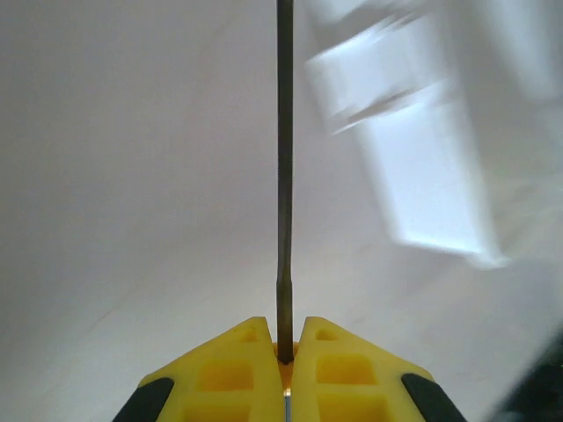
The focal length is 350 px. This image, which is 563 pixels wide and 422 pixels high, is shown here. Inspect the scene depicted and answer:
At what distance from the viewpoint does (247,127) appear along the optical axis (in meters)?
0.195

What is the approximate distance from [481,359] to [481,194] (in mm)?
159

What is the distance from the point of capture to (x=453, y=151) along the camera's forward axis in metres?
0.180

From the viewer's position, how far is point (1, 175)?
0.139m

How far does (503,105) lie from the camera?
334 mm

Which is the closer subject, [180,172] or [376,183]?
[180,172]

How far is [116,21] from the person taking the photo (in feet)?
0.523

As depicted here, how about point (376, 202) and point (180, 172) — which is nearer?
point (180, 172)

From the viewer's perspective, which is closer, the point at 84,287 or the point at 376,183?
the point at 84,287

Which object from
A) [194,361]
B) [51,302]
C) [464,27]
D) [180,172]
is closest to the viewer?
[194,361]

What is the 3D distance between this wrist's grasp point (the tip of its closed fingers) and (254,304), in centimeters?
11.1

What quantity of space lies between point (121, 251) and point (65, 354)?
50mm

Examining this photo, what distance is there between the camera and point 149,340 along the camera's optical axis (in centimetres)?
17.1

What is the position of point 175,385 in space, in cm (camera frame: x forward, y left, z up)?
(6.1, 1.9, -3.1)

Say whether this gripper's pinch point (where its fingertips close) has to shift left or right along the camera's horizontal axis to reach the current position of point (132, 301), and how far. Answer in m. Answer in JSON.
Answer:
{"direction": "left", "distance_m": 0.074}

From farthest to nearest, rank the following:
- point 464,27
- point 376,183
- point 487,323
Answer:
point 487,323 > point 464,27 > point 376,183

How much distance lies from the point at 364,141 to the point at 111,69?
0.513ft

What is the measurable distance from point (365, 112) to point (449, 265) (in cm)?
16.9

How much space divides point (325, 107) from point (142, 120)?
111mm

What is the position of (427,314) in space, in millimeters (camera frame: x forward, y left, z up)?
(285, -121, -86)

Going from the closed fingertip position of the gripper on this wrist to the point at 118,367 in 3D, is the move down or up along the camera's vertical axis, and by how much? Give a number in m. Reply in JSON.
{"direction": "down", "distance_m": 0.040}

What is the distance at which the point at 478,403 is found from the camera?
0.330 m

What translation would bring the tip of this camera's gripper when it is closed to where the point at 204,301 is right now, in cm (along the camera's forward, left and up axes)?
(9.1, 4.3, -1.4)

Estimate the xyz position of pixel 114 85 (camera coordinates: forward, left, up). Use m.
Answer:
(0.160, 0.078, 0.058)

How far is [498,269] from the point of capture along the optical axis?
1.118ft

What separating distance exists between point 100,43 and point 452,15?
0.886ft

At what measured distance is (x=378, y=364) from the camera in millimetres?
67
